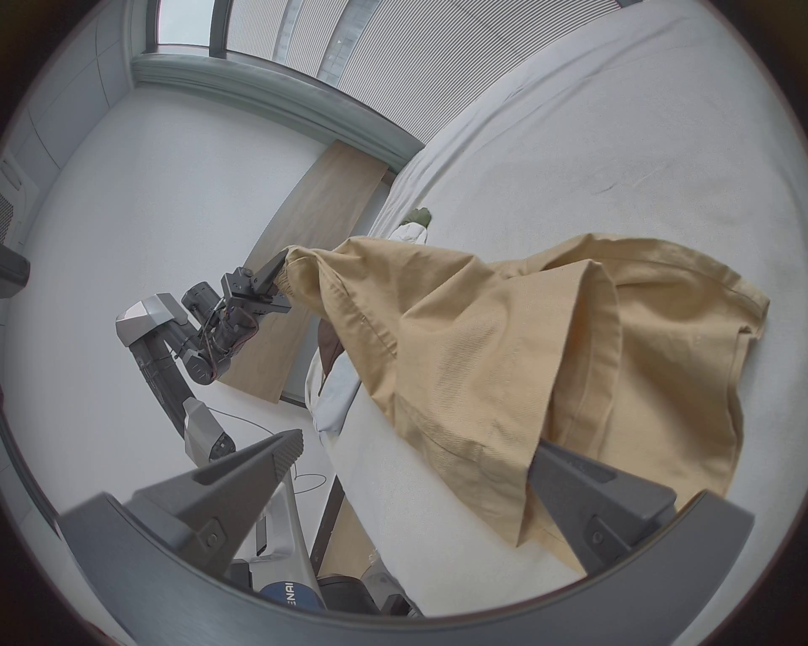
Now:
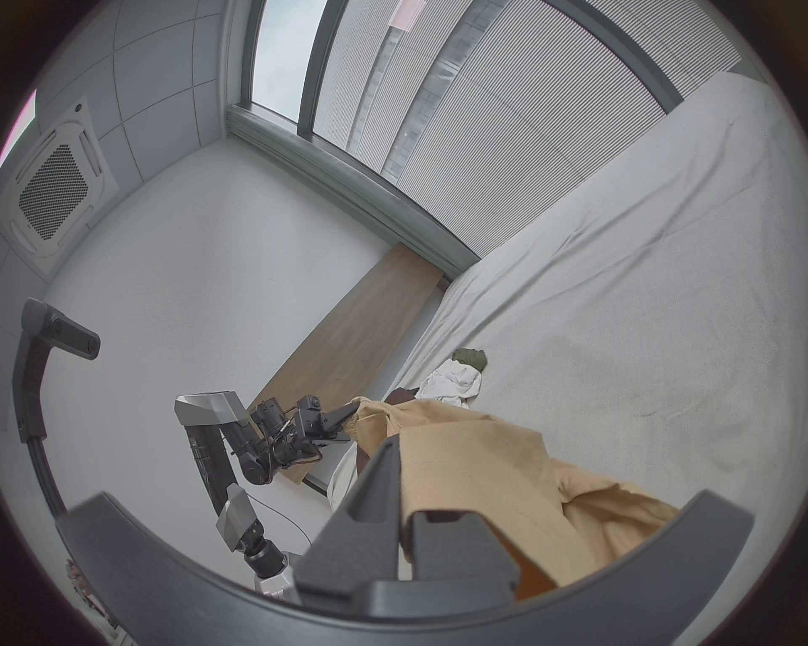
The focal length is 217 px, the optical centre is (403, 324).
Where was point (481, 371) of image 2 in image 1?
[426, 226]
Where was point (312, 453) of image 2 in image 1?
[251, 327]
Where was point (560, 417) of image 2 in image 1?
[508, 223]
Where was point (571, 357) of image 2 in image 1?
[513, 174]
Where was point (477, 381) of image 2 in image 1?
[423, 235]
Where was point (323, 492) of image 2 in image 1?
[302, 405]
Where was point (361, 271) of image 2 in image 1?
[298, 176]
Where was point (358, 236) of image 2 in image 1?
[289, 141]
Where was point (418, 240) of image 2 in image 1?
[356, 133]
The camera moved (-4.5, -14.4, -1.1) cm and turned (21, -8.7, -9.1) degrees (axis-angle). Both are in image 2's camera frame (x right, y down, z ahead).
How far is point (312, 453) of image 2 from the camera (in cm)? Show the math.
Match in image 1: (251, 327)
Lens distortion: too large to triangulate
Estimated depth: about 33.6 cm
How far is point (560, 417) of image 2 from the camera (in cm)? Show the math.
Match in image 1: (508, 223)
Lens distortion: too large to triangulate
Estimated depth: about 25.5 cm
